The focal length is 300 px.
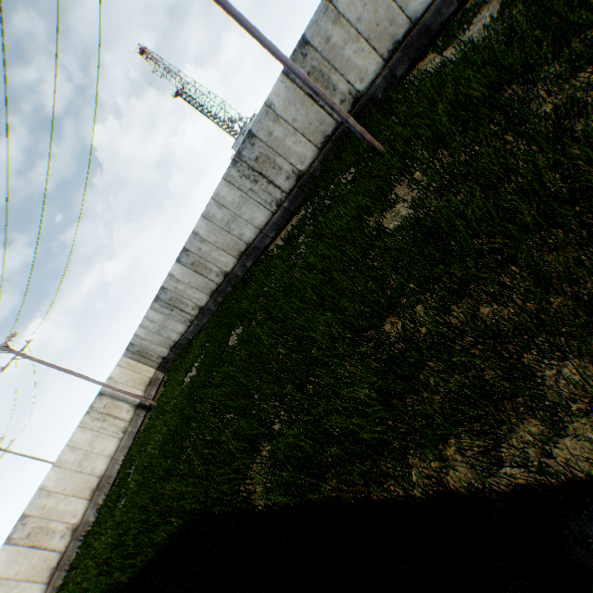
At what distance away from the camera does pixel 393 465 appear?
3.46 meters

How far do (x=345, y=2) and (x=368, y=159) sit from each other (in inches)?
213

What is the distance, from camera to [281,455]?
4680mm

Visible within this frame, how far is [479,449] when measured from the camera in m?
2.91

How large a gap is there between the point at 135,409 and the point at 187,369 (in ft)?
29.8

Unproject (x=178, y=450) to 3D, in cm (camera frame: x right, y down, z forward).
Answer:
(-419, 548, 1052)

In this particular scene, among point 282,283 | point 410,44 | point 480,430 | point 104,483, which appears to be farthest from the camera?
point 104,483

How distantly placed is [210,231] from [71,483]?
17.6m

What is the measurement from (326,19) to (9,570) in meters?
28.2

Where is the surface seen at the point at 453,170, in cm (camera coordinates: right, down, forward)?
(280, -225, 528)

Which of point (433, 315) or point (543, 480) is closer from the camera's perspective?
point (543, 480)

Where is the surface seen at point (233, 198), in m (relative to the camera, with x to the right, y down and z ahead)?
(-3.05, -4.77, 14.47)

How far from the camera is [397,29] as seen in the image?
32.9ft

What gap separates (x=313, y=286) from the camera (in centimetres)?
767

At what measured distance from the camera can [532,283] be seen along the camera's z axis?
10.4ft

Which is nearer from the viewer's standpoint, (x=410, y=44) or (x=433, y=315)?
(x=433, y=315)

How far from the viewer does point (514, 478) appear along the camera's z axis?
8.25 ft

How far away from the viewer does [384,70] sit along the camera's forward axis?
10.8m

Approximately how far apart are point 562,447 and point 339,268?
4.98 meters

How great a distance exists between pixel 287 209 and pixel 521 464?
44.7ft

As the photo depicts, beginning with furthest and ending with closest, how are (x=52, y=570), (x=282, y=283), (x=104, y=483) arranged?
(x=104, y=483)
(x=52, y=570)
(x=282, y=283)

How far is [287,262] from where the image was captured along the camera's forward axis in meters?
10.9
